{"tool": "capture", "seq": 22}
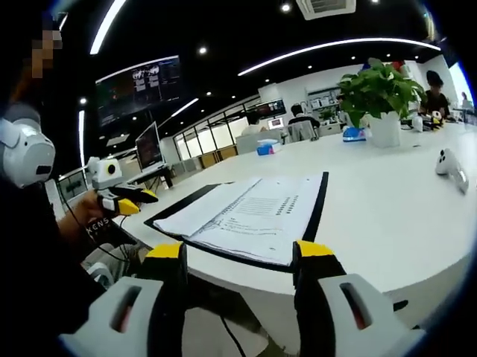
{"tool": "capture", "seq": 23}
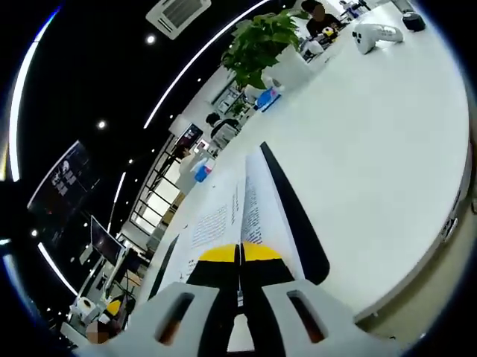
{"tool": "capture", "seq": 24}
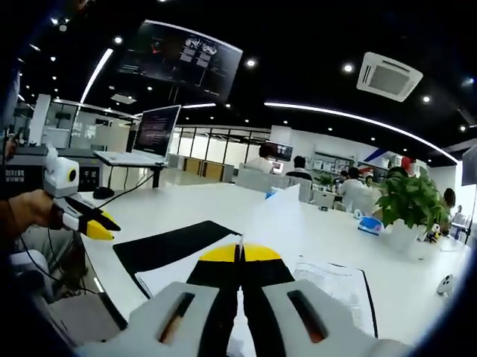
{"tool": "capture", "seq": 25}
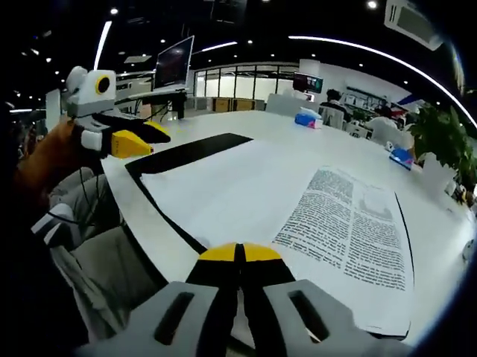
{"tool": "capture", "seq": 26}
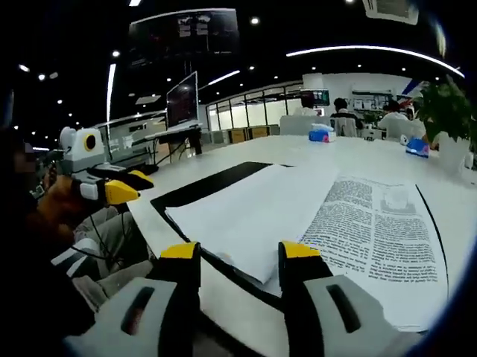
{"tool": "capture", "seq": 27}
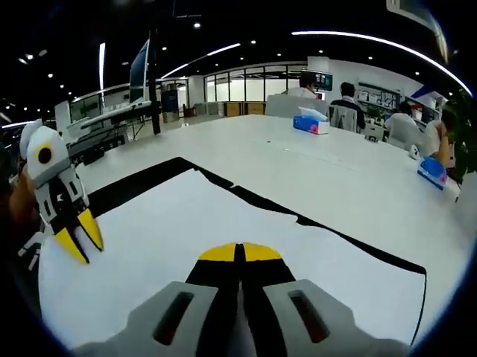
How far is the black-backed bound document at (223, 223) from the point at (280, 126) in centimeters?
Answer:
~59.2 centimetres
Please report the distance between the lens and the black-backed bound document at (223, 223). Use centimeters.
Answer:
The black-backed bound document at (223, 223) sits about 15.9 centimetres away.
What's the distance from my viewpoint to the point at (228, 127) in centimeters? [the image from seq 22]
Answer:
Roughly 545.6 centimetres.
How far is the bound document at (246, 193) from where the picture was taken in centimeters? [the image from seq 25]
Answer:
Approximately 19.1 centimetres.
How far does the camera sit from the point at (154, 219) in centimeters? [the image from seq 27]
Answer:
Its depth is about 16.2 centimetres.
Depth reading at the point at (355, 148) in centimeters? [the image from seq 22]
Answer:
The depth is 49.7 centimetres.
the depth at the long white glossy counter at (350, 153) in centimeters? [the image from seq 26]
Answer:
That's 46.6 centimetres.
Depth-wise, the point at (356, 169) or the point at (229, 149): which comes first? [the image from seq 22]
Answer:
Pretty sure it's the point at (356, 169).
